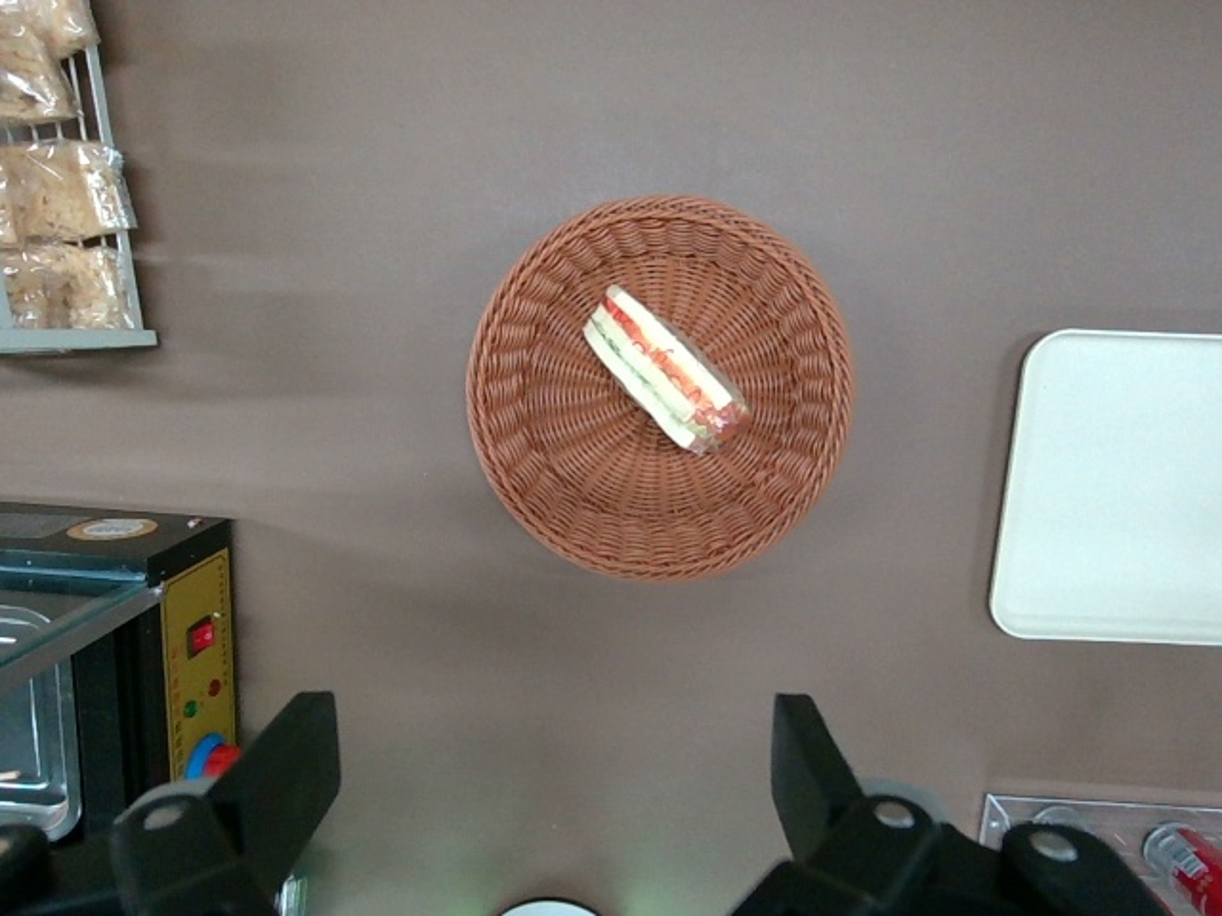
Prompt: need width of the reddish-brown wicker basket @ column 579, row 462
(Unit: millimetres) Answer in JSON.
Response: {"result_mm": 291}

